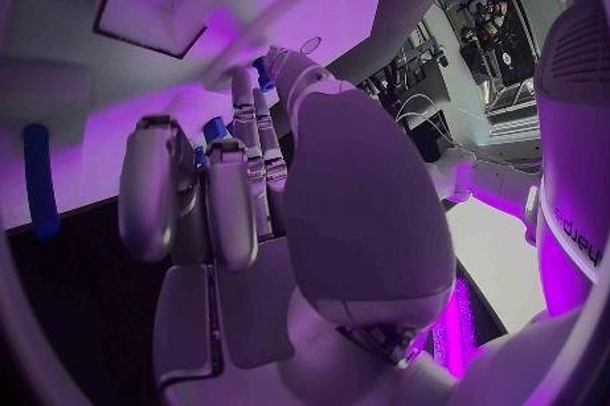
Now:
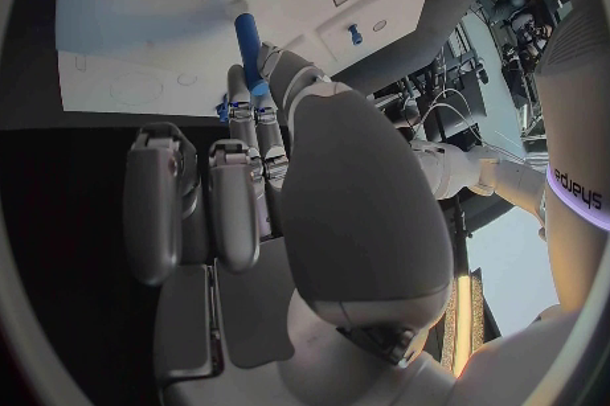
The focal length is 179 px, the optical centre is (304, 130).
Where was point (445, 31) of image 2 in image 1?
[406, 29]
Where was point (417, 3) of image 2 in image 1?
[370, 1]
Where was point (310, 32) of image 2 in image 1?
[192, 87]
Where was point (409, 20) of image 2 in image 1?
[360, 26]
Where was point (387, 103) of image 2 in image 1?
hidden
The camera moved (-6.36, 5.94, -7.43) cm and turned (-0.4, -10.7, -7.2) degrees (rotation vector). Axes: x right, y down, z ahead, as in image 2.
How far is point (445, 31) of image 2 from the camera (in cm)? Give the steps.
Same point in image 1: (406, 29)
Lens distortion: too large to triangulate
Depth ≈ 34.4 cm
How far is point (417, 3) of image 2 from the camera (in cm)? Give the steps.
Same point in image 1: (370, 1)
Lens distortion: too large to triangulate
Depth ≈ 21.2 cm
